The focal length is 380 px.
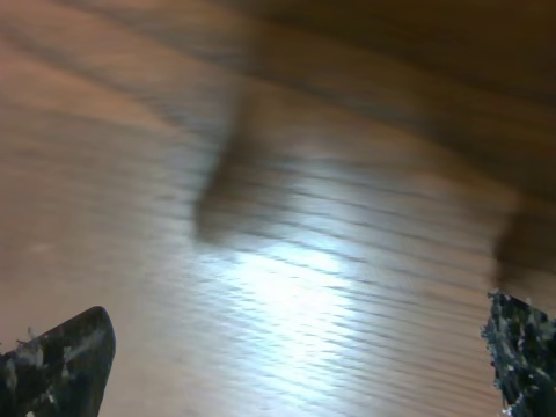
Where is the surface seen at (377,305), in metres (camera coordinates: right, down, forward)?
(0.030, 0.030, 0.114)

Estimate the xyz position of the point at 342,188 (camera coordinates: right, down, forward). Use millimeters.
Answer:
(18, -6, 103)

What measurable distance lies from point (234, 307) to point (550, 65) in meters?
0.110

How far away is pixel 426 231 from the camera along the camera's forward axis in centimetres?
10.2

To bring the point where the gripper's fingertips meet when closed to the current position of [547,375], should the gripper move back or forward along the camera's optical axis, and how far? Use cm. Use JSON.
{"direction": "back", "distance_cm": 2.3}

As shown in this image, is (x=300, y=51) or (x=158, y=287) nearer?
(x=300, y=51)

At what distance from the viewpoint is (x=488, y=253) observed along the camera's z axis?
10.0 cm

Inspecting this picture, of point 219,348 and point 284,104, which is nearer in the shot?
point 284,104

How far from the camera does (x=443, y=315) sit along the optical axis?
110 mm

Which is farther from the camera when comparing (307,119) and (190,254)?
(190,254)

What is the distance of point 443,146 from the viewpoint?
3.65 inches

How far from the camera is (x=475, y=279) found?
0.104m

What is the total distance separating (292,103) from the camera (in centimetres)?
9.8

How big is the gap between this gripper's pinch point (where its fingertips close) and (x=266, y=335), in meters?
0.036

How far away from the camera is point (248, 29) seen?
9.4cm

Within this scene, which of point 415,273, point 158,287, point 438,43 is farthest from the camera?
point 158,287

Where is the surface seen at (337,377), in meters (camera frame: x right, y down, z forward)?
(0.021, 0.058, 0.129)

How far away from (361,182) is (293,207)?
0.82 inches

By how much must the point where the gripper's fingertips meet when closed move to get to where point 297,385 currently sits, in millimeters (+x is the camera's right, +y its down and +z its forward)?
(4, 29, 40)

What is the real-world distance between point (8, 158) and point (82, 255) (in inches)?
1.58

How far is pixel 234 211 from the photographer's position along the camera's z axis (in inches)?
4.49

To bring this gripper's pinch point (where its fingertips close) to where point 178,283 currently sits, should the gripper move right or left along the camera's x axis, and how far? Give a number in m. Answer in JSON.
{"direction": "left", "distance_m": 0.037}

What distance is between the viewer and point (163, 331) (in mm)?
140

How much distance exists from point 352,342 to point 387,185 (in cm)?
5.4

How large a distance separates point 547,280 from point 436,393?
0.051m

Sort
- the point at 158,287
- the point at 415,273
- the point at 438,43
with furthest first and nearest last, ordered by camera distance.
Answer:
the point at 158,287, the point at 415,273, the point at 438,43

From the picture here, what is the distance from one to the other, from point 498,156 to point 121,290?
0.128m
